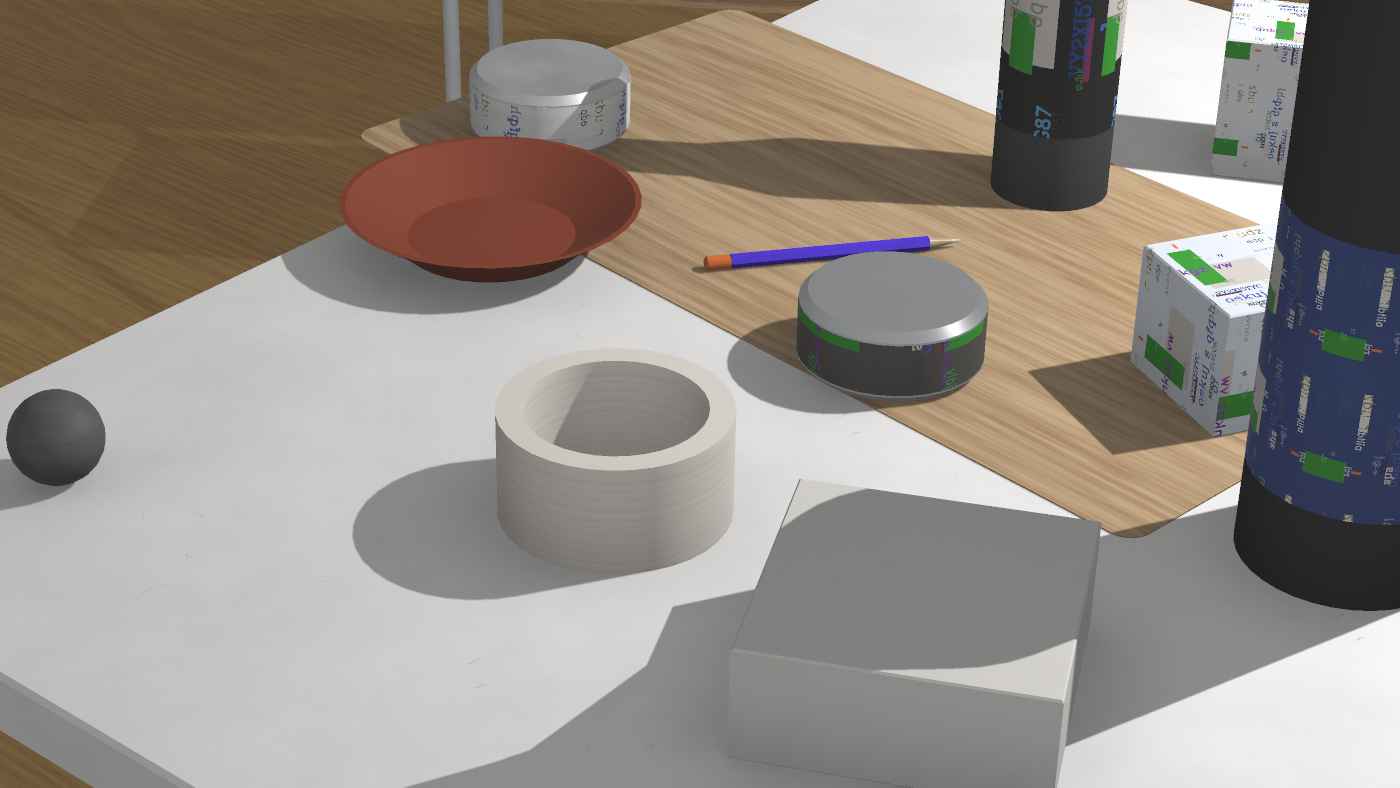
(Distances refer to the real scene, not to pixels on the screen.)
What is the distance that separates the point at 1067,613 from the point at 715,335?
31.7 centimetres

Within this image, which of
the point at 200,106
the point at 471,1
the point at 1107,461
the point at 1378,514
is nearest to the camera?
the point at 1378,514

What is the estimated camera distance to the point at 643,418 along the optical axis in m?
1.095

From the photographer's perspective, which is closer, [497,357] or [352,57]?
[497,357]

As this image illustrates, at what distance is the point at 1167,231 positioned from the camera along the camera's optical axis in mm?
1303

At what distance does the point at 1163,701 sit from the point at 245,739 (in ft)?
1.101

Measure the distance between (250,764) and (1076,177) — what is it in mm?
573

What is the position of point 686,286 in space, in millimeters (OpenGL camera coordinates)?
(-6, 51, -1243)

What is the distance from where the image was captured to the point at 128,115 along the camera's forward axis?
3.632 metres

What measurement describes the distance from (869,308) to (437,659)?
28.0 cm

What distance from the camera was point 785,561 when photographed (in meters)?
0.956

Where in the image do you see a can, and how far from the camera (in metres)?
[891, 326], 1.139 metres

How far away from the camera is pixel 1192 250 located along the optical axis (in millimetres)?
1152

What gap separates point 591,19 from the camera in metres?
3.966

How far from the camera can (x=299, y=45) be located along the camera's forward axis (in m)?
3.859

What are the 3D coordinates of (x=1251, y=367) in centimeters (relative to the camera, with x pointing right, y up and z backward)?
(23.6, 1.1, -111.8)

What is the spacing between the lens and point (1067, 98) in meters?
1.289
